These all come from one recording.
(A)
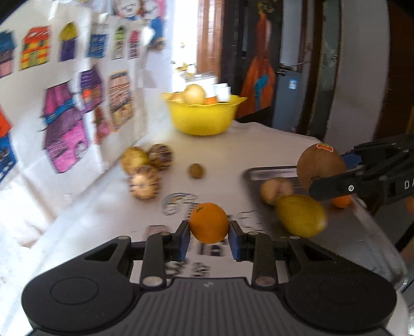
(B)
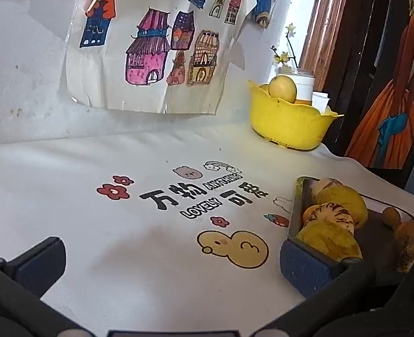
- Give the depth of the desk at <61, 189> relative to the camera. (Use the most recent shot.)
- ~285 mm.
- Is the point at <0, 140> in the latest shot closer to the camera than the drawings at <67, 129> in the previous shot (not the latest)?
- No.
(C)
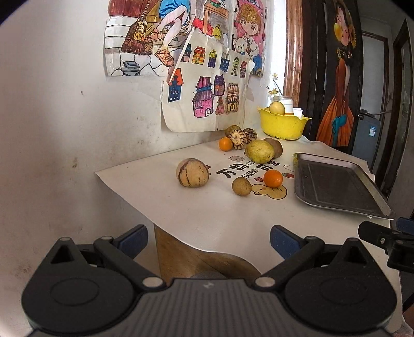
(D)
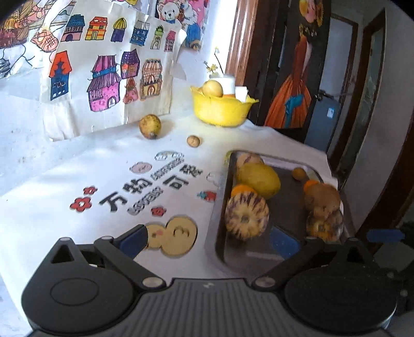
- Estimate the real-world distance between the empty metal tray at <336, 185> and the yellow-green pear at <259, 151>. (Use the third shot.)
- ~186 mm.
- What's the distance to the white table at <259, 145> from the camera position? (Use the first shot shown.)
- ~469 mm.
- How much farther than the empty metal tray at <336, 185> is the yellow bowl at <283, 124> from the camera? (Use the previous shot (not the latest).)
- ~279 mm.
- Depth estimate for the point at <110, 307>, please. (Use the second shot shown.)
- ~182 mm.
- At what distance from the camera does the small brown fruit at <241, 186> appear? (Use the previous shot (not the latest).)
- ~279 mm.
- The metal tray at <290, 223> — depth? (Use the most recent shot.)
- ~246 mm.
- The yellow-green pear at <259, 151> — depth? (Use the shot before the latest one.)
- ~394 mm.
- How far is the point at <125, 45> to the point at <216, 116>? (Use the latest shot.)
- ~320 mm.
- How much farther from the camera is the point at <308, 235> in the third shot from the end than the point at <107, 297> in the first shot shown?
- 200 mm.
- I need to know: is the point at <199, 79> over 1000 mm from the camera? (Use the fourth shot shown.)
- No.
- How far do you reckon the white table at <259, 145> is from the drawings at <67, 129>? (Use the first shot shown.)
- ~415 mm.
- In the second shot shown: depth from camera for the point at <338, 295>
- ~76 mm.
